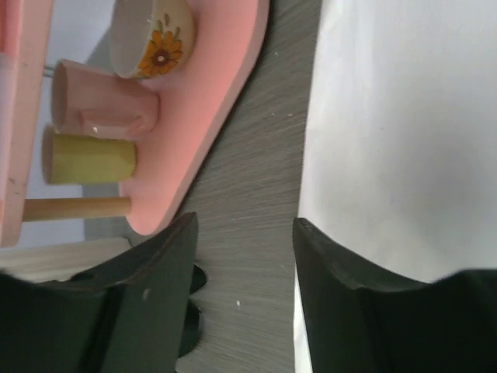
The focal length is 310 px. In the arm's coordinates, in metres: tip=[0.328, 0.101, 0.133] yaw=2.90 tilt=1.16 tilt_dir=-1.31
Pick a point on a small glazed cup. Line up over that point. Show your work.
Small glazed cup: at (152, 31)
Where the gripper would land: (327, 218)
Gap right in the image ≈ -0.147 m
Gap up in the image ≈ 0.167 m
Image right, in the arm's axes = (cos(yaw), sin(yaw)) = (cos(2.90), sin(2.90)) = (-0.971, 0.239)
Image up, in the arm's axes = (-sin(yaw), cos(yaw)) = (-0.239, -0.971)
Move = gap right × image right + gap up × image up = -0.147 × (-0.971, 0.239) + 0.167 × (-0.239, -0.971) = (0.103, -0.197) m
Goal = tip + move = (0.328, 0.101) + (0.103, -0.197) = (0.431, -0.096) m
Length of the move = √(0.103² + (-0.197)²) = 0.222 m
Lined up before the move (within 0.02 m)? 0.222 ≥ 0.02, so no
